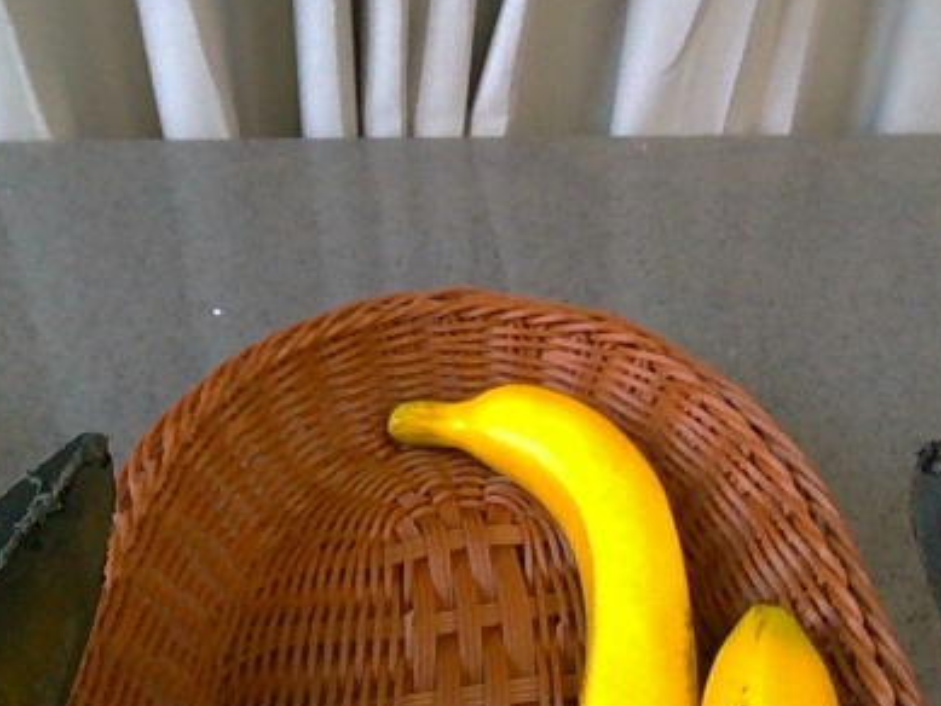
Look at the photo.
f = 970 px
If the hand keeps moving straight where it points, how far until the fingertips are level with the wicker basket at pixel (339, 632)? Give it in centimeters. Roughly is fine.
14
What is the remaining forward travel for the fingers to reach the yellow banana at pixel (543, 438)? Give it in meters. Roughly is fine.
0.19
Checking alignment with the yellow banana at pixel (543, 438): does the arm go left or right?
right
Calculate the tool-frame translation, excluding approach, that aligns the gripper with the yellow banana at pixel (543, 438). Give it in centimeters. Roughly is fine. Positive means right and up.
3, -16
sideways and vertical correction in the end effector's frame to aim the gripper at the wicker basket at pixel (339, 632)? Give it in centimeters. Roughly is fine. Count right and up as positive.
-4, -20
